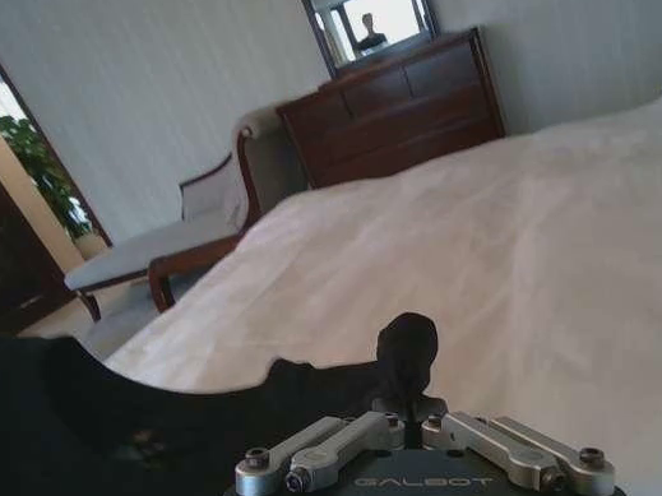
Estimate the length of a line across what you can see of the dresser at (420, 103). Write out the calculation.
Real size ≈ 111.8 cm
Edges: (295, 146), (491, 80)
Size in pixels = √((491 - 295)² + (146 - 80)²) = 207 px
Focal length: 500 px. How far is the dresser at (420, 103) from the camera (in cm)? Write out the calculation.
Distance = focal length × real size / size in pixels = 500 × 111.8 / 207 = 270.0 cm
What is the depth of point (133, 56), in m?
3.301
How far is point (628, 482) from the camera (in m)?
0.283
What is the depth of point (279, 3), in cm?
294.2
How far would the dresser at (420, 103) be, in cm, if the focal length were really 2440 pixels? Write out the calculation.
Distance = focal length × real size / size in pixels = 2440 × 111.8 / 207 = 1317.8 cm
